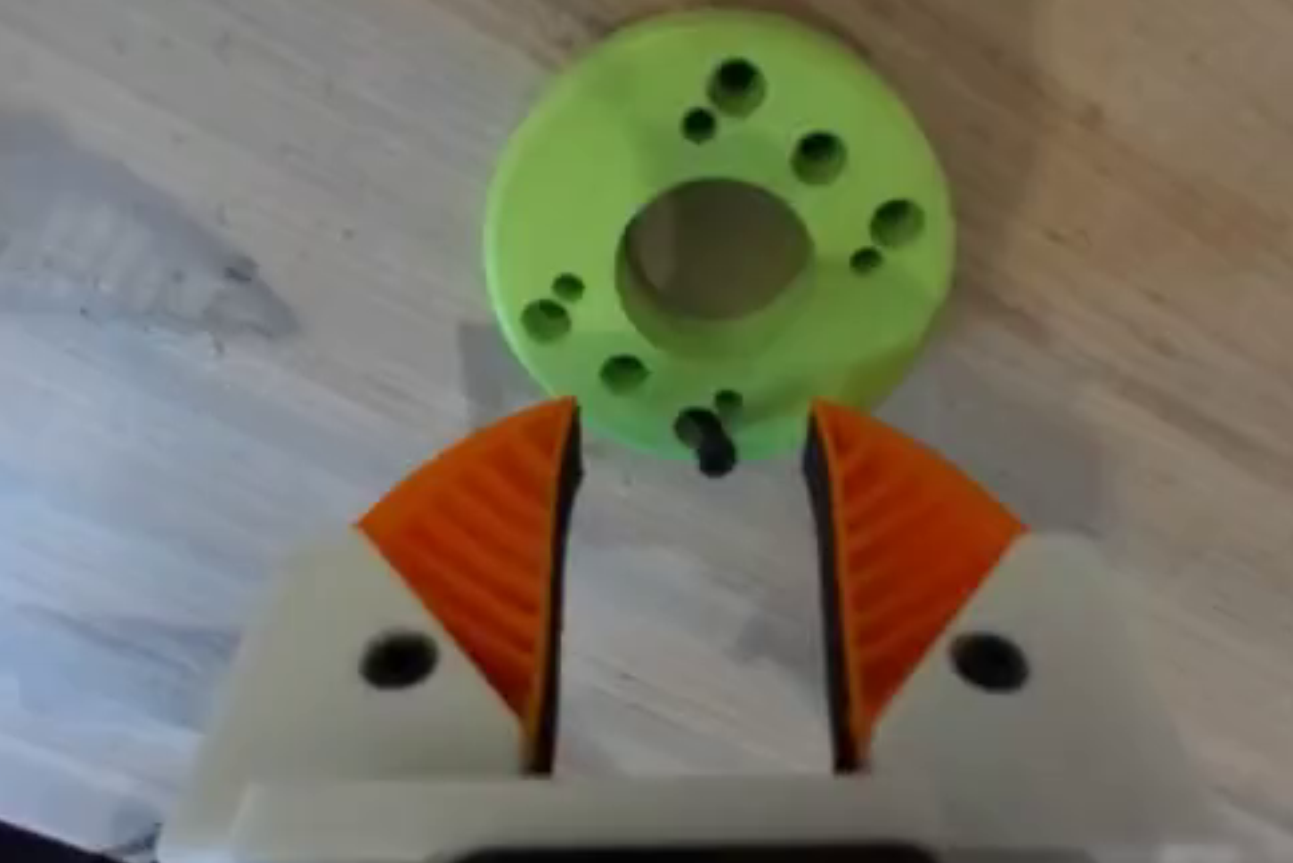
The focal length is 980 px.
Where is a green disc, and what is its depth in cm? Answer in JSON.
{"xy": [719, 94], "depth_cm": 17.2}
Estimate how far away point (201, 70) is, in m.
0.192
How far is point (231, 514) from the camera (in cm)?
25.1
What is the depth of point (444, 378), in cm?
22.6
